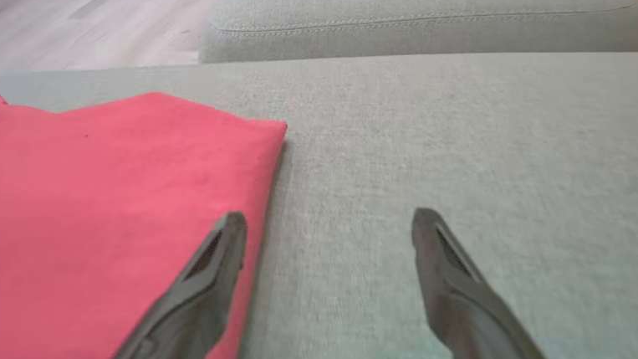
How distant is pixel (x=360, y=135) from pixel (x=356, y=326), in cm? Answer in JSON.
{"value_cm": 11.5}

Distance from pixel (x=158, y=222) to pixel (x=130, y=116), in cm? Answer in JSON.
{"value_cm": 7.1}

Is pixel (x=283, y=218) further away from the camera than pixel (x=85, y=304)? Answer in JSON.
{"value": true}

What distance is pixel (x=158, y=222) from the camera at, in cm? Answer in JSON.
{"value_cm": 15.7}

